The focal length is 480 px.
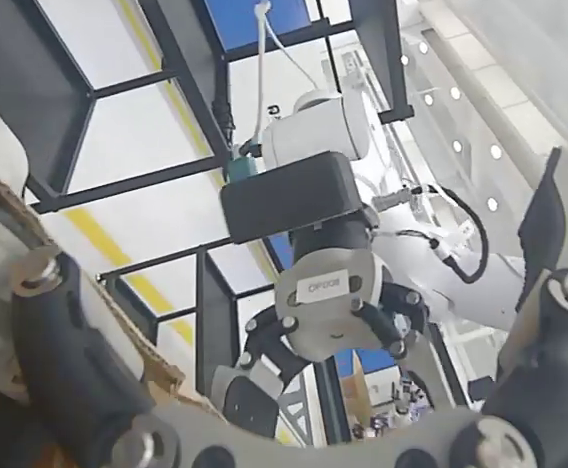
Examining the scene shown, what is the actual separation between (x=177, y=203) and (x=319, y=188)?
2.683 meters

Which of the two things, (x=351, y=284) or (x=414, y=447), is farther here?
(x=351, y=284)

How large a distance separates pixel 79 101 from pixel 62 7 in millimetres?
1577

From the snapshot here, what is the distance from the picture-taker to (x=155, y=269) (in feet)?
7.740

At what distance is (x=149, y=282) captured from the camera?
7.460 ft

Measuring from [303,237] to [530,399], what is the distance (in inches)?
10.65

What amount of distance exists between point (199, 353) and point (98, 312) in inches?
57.79

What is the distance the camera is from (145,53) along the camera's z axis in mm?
3004

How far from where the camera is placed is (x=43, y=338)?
7.5cm

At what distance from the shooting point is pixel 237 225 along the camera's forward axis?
251mm

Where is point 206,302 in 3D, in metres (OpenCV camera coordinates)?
(-0.246, 0.213, 1.623)

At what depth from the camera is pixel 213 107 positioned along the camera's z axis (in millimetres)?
840

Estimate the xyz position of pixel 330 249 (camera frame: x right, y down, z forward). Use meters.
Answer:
(0.031, 0.010, 0.322)

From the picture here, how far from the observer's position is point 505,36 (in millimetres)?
5237

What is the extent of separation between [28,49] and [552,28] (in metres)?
5.483

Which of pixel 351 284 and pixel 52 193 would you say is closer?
pixel 351 284

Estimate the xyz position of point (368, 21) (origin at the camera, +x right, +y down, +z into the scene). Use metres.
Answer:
(0.149, -0.374, 0.796)

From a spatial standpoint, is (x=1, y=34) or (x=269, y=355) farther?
(x=1, y=34)

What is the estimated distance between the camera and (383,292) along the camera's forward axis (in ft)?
0.986

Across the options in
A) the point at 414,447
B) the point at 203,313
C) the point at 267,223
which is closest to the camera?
the point at 414,447

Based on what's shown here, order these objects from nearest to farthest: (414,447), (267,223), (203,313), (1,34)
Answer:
(414,447), (267,223), (1,34), (203,313)

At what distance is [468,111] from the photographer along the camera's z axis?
5.647 m

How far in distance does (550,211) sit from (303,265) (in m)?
0.228
